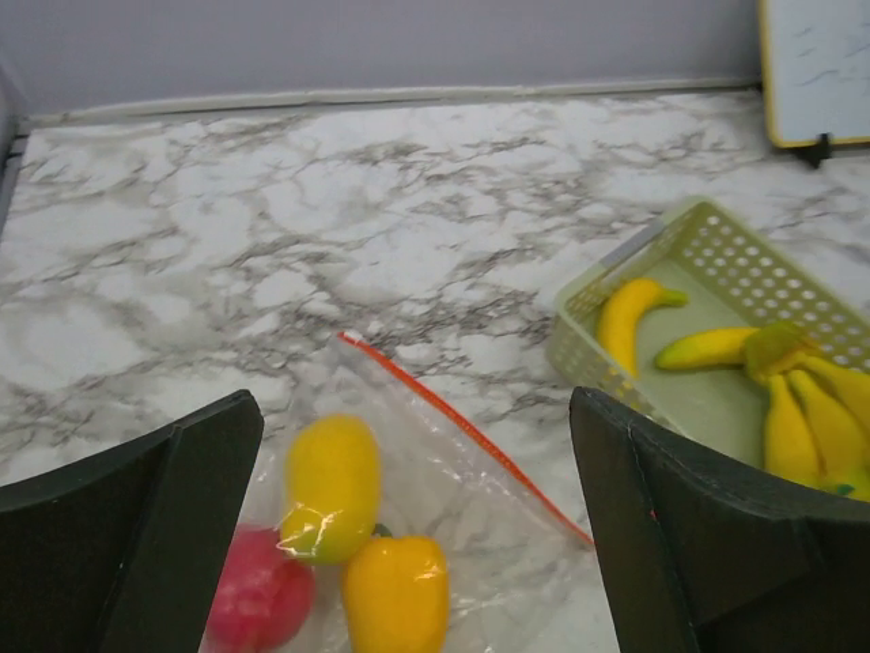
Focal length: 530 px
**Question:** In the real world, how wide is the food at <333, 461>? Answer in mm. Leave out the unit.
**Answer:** 61

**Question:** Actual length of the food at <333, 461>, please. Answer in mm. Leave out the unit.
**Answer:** 102

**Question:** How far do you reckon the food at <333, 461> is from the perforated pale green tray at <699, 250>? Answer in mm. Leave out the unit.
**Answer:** 405

